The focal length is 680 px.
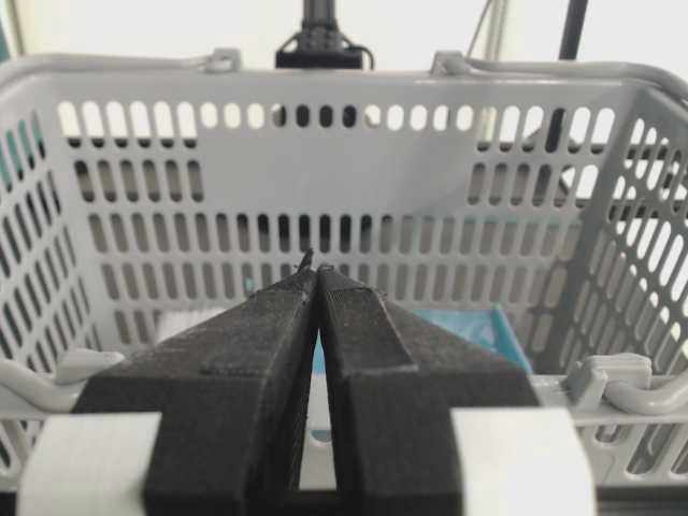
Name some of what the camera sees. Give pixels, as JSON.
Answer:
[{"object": "dustpan", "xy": [473, 328]}, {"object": "basket", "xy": [430, 195]}]

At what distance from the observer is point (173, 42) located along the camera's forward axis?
98.5 centimetres
